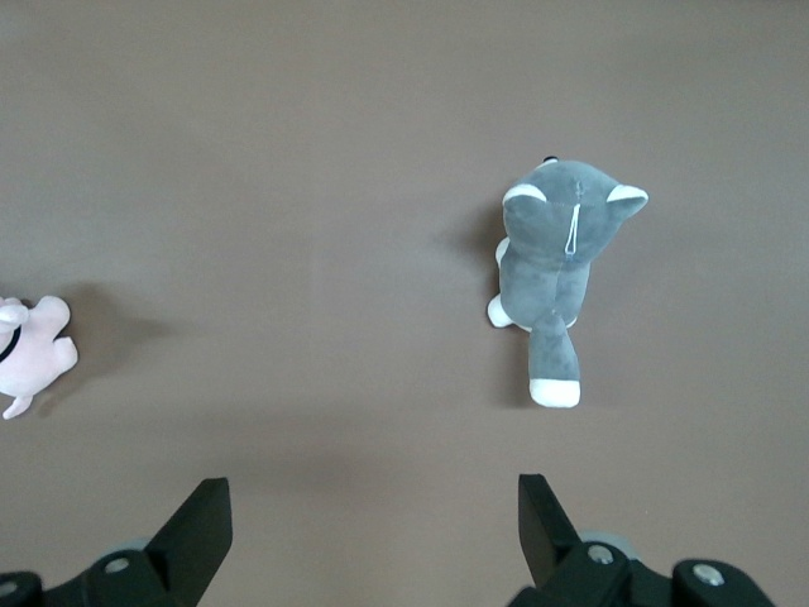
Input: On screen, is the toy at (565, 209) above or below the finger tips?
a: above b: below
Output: a
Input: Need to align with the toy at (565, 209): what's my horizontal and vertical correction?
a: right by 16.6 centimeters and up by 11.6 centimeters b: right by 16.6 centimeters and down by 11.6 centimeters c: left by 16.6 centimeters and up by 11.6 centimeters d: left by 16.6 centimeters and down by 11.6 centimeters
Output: a
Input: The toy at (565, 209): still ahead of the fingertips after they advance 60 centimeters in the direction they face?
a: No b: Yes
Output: a
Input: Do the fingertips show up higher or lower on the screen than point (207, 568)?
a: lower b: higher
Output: b
